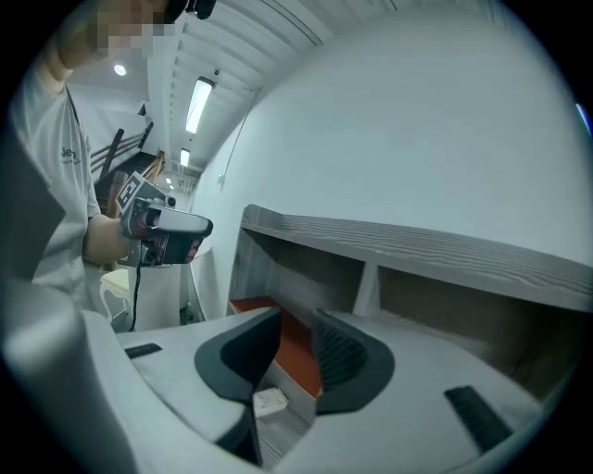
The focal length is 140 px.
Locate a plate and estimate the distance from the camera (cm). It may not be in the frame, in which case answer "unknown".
unknown
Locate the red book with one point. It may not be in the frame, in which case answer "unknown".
(297,360)
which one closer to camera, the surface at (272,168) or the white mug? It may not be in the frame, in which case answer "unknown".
unknown
